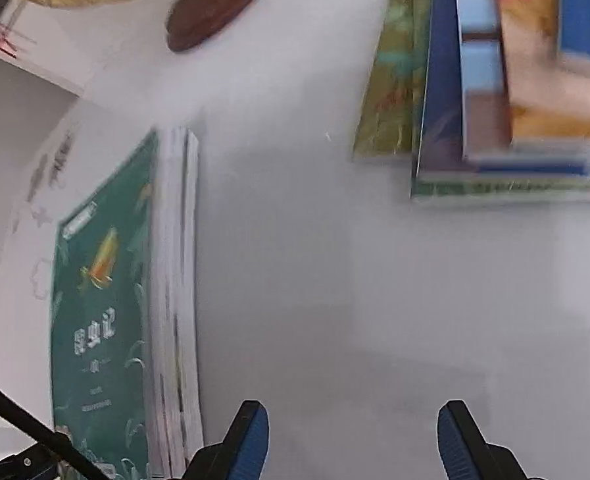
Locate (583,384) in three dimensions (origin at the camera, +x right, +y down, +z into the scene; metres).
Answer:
(0.094, 0.045, 0.102)

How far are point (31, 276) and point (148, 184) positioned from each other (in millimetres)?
345

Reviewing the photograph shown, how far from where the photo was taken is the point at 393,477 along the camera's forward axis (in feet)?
0.430

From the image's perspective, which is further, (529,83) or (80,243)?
(80,243)

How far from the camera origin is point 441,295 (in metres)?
0.144

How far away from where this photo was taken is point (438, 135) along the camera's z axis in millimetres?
145

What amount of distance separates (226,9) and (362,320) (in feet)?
0.954

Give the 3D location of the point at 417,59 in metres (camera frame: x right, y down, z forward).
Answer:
(0.054, -0.087, 0.173)

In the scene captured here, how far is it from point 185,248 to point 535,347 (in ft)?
0.615

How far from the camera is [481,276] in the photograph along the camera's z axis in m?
0.137

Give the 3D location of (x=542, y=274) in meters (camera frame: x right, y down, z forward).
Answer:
(0.086, 0.010, 0.123)

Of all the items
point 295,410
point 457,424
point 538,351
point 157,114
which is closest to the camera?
point 457,424

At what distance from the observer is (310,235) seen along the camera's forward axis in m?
0.189

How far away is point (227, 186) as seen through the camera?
0.238m

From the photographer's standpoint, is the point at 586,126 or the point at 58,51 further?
the point at 58,51

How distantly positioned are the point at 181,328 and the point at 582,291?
0.618 feet

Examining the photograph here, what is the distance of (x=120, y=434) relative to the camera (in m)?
0.192

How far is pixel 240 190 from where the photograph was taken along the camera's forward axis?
9.04 inches

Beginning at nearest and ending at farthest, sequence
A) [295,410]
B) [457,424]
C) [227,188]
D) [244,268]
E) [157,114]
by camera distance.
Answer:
1. [457,424]
2. [295,410]
3. [244,268]
4. [227,188]
5. [157,114]

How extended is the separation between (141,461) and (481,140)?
20.9cm

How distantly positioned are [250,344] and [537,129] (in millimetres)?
155

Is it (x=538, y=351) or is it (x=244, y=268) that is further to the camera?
(x=244, y=268)

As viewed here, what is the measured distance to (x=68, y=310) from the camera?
276 mm
